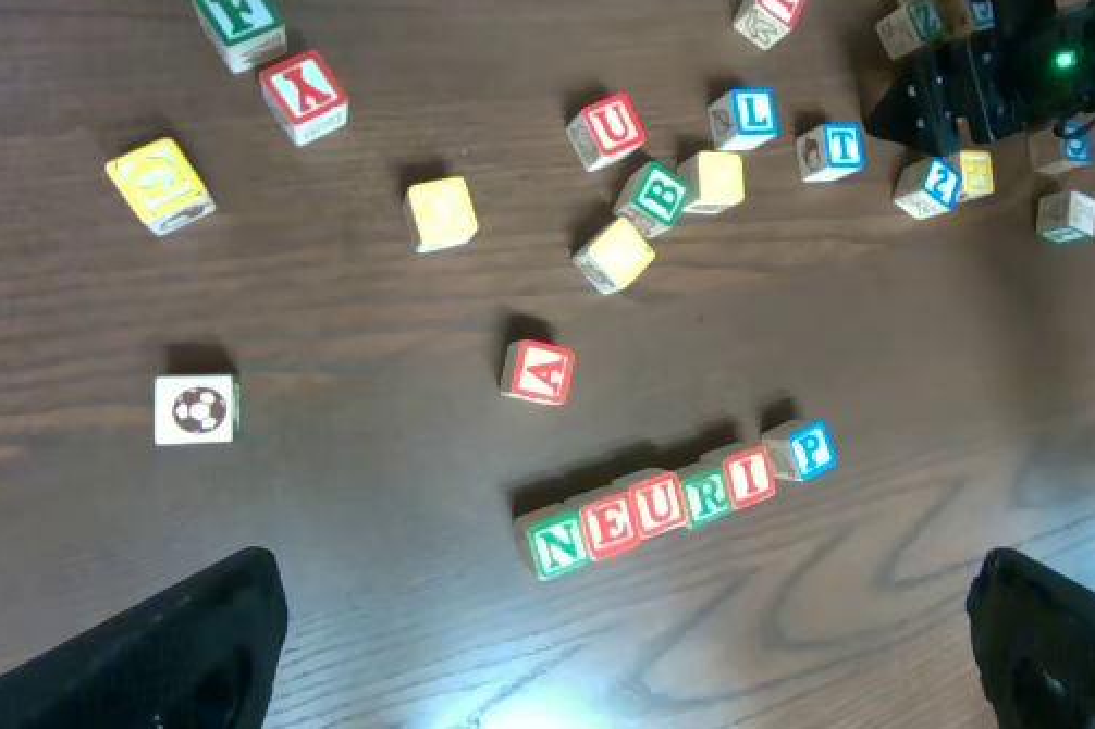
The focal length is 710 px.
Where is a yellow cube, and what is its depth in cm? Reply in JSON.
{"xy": [438, 212], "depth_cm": 36.4}
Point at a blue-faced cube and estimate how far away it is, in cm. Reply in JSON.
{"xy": [743, 118], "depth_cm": 43.5}
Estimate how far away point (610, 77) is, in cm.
43.9
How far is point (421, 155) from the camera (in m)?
0.39
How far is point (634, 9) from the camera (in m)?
0.45
